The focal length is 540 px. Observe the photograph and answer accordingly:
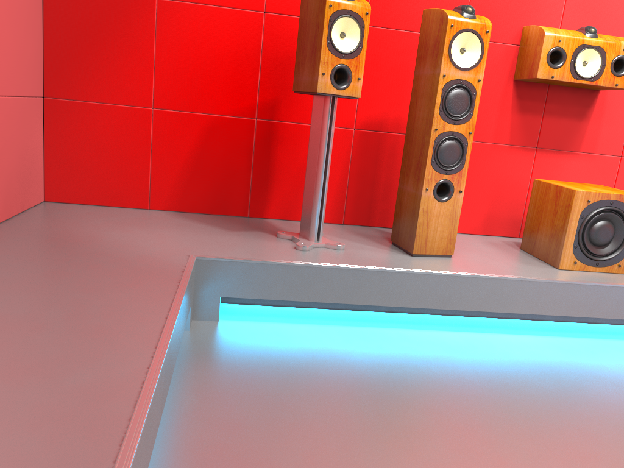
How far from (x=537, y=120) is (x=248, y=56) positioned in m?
1.54

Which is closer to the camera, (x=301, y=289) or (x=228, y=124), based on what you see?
(x=301, y=289)

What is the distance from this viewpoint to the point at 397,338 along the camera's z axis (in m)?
2.10

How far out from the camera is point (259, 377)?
5.53 ft

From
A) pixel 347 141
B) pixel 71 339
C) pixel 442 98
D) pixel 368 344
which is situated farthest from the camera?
pixel 347 141

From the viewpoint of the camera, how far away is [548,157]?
2.92 m

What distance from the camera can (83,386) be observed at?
107cm

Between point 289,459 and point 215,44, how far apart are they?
1.97 m

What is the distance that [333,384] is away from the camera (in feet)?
5.55

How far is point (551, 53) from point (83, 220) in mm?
2279

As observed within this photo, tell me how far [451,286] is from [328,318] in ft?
1.68

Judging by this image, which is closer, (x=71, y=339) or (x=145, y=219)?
(x=71, y=339)

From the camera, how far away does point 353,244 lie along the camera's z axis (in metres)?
2.46

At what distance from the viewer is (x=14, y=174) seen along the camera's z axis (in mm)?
2280

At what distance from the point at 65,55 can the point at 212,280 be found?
4.44ft

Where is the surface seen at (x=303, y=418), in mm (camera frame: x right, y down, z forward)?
(-23, 507, 1488)

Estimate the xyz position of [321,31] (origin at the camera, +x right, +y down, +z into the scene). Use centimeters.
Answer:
(4, -78, 208)

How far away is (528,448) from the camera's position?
1460mm

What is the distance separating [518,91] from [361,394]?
1930 millimetres

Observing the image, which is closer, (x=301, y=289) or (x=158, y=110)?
(x=301, y=289)

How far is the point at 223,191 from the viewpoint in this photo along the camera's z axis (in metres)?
2.75

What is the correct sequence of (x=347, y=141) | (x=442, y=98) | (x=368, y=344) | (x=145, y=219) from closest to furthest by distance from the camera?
(x=368, y=344), (x=442, y=98), (x=145, y=219), (x=347, y=141)

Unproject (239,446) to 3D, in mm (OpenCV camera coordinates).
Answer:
(-180, 526, 1335)
